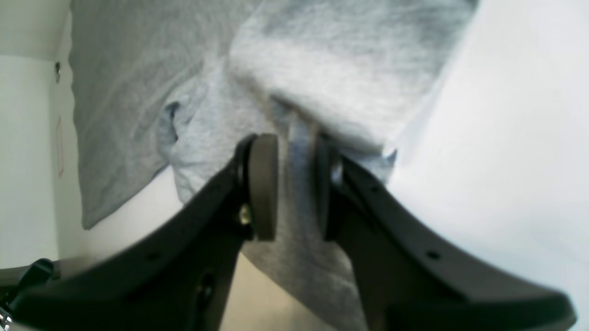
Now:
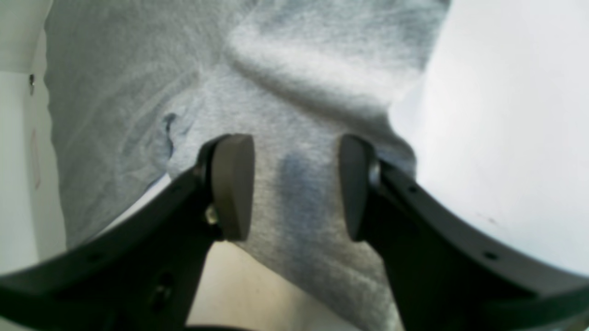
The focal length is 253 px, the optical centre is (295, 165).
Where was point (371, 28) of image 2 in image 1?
moved
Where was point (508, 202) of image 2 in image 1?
out of view
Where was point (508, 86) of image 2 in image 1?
out of view
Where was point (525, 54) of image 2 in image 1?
out of view
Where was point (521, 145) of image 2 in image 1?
out of view
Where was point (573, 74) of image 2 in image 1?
out of view
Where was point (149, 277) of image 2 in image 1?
on the gripper
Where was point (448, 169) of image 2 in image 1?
[582, 168]
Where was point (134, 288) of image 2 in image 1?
on the gripper
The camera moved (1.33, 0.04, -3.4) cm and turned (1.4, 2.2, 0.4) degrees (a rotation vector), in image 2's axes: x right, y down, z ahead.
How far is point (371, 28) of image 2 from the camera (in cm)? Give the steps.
Match in image 1: it moved, so can't triangulate
Estimated depth ≈ 10.9 cm
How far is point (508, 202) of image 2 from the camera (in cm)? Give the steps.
Match in image 1: out of view, so can't triangulate
Estimated depth ≈ 9.6 cm
